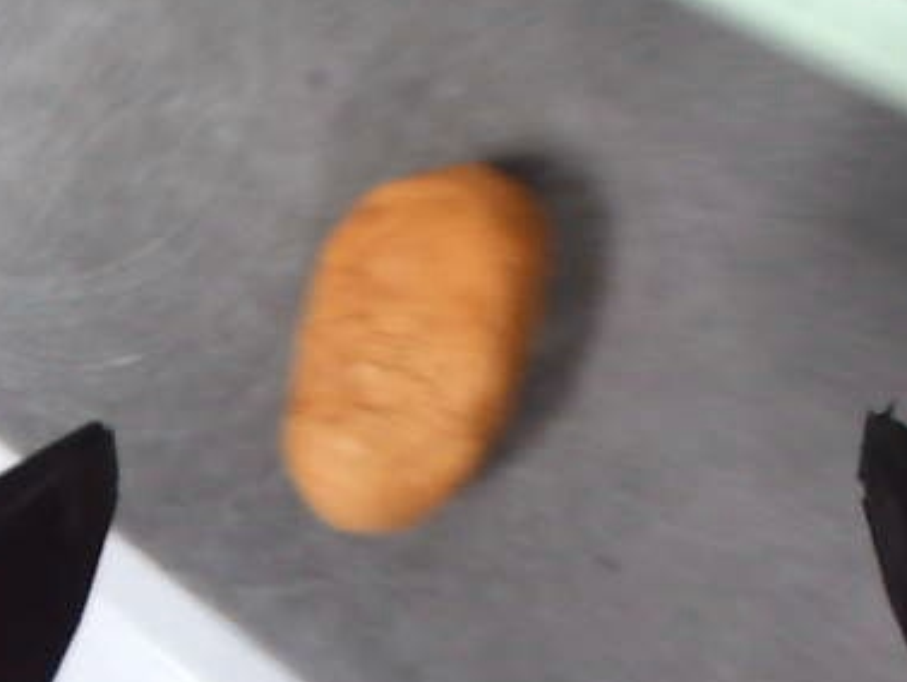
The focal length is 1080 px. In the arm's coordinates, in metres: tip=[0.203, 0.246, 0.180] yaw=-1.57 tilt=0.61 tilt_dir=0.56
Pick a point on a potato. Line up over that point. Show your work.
Potato: at (413, 347)
Where the gripper would land: (706, 398)
Offset right in the image ≈ -0.057 m
Offset up in the image ≈ 0.011 m
Image right, in the arm's axes = (cos(yaw), sin(yaw)) = (cos(-1.57), sin(-1.57)) = (0.001, -1.000)
Image up, in the arm's axes = (-sin(yaw), cos(yaw)) = (1.000, 0.001)
Move = offset right · image right + offset up · image up = -0.057 · (0.001, -1.000) + 0.011 · (1.000, 0.001) = (0.011, 0.057) m
Goal = tip + move = (0.203, 0.246) + (0.011, 0.057) = (0.214, 0.303) m
Distance to move = √(0.011² + 0.057²) = 0.058 m
Lined up before moving (within 0.02 m)? 0.058 ≥ 0.02, so no
